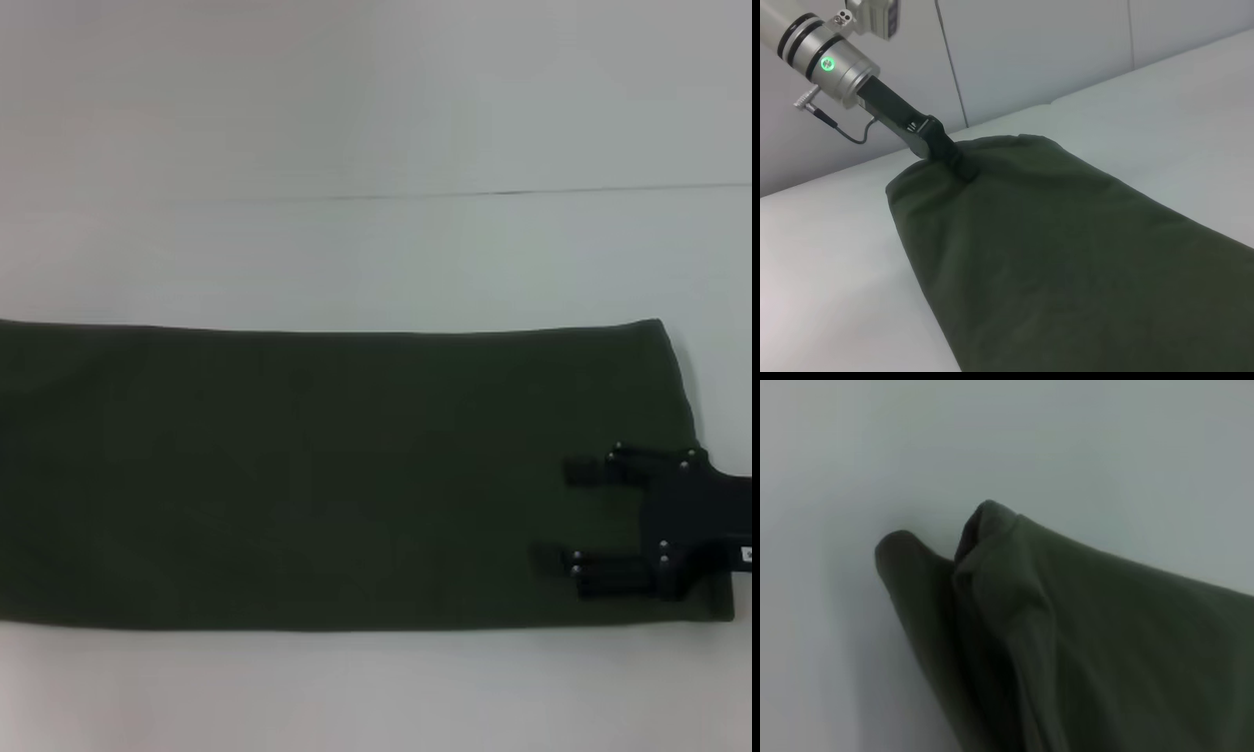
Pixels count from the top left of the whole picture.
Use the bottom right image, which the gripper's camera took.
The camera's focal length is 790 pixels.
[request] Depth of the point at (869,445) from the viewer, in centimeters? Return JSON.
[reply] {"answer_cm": 27.6}
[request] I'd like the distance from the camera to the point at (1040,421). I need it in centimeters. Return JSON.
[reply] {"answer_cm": 33.1}
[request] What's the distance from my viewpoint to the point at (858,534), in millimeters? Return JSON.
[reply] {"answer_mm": 256}
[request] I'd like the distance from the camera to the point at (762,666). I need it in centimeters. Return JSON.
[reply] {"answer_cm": 21.9}
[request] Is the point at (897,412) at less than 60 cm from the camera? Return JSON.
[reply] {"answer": true}
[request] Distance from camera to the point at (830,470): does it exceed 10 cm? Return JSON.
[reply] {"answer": true}
